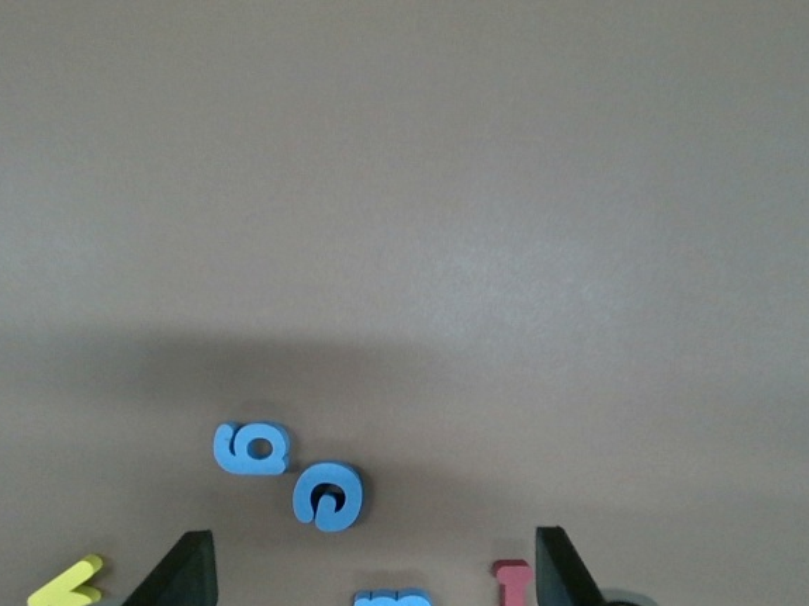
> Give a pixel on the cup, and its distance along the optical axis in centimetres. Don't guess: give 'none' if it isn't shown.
none
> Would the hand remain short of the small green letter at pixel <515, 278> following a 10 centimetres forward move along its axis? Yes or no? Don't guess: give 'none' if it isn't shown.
none
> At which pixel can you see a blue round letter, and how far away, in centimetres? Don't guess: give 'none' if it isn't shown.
<329, 497>, 25 centimetres
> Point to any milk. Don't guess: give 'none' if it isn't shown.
none
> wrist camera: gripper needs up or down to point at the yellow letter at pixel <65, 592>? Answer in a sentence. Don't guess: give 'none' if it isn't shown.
Shift down.
